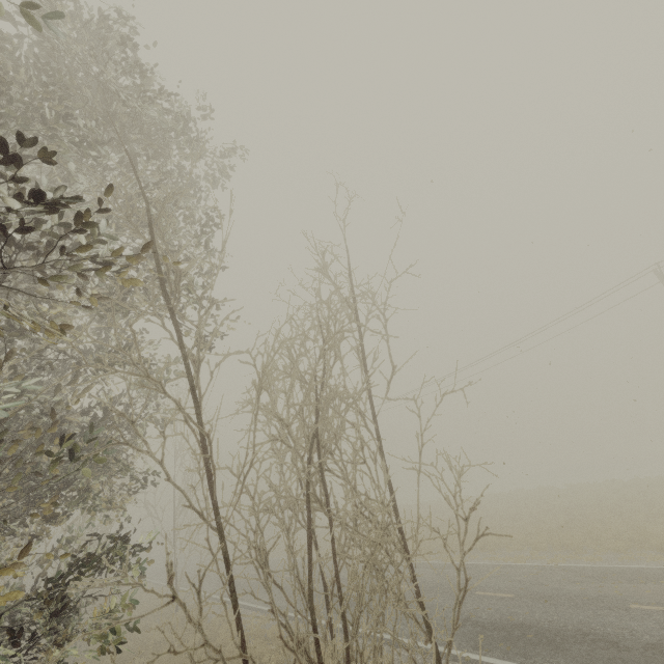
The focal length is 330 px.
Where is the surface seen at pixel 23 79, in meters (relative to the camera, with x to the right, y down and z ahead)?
(-6.30, -5.16, 6.78)

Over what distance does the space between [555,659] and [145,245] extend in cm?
1279

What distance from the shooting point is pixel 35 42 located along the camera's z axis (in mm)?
6793

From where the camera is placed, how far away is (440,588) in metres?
14.1

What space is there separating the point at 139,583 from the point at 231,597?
1.40 m

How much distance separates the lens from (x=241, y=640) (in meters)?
4.49

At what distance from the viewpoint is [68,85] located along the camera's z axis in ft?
20.8

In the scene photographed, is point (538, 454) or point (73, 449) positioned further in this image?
point (538, 454)

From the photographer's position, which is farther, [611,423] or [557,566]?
[611,423]

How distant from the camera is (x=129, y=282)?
3178mm

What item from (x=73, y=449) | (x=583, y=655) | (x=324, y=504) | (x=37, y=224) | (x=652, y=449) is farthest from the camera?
(x=652, y=449)

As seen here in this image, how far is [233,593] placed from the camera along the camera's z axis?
15.2ft

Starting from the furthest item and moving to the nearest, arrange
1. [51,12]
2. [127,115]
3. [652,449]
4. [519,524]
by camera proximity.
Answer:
1. [652,449]
2. [519,524]
3. [127,115]
4. [51,12]

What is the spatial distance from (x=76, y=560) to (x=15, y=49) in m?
9.31

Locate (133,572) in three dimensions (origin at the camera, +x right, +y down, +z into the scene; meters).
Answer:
(-4.14, 5.00, 6.91)

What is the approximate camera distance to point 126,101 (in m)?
6.36

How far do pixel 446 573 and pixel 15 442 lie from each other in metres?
17.9

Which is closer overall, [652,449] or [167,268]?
[167,268]

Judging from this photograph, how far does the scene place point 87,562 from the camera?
19.7 ft
